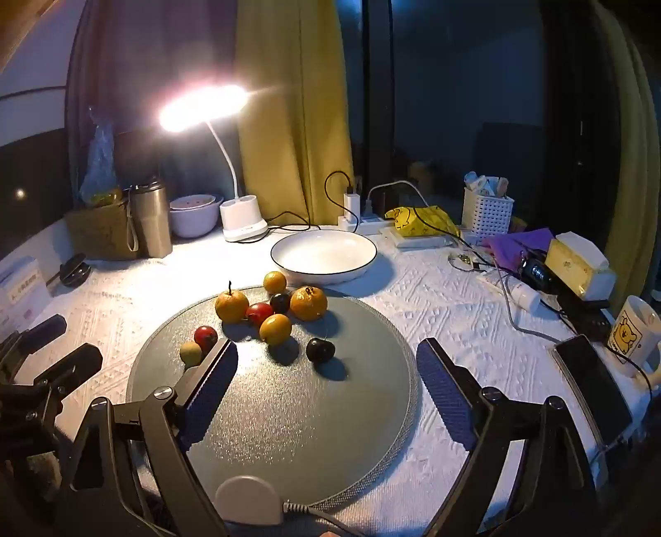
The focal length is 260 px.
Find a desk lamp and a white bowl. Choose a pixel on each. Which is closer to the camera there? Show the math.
Desk lamp: pixel (207, 103), depth ~ 33.7 cm
White bowl: pixel (326, 256), depth ~ 45.7 cm
Depths: 33.7 < 45.7
Answer: desk lamp
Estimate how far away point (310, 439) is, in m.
0.173
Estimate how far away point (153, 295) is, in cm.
34.4
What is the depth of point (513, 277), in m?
0.329
